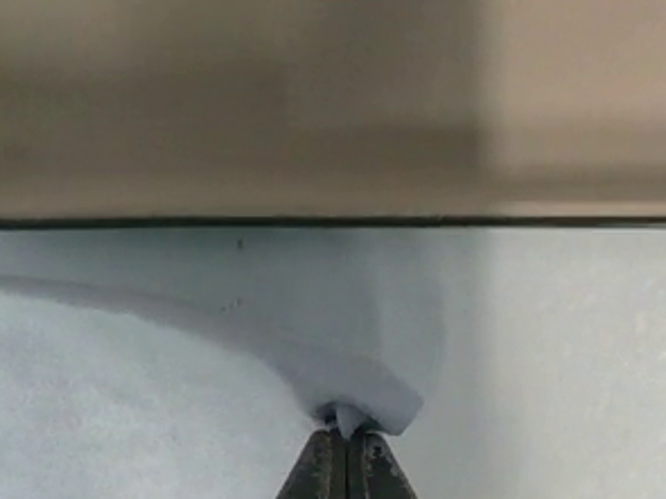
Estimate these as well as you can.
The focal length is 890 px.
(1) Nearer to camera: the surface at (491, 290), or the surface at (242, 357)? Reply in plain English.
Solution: The surface at (242, 357) sits closer.
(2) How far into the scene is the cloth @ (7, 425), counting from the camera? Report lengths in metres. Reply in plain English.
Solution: Maybe 0.166 metres.
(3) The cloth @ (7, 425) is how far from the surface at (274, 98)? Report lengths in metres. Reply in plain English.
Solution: approx 0.080 metres
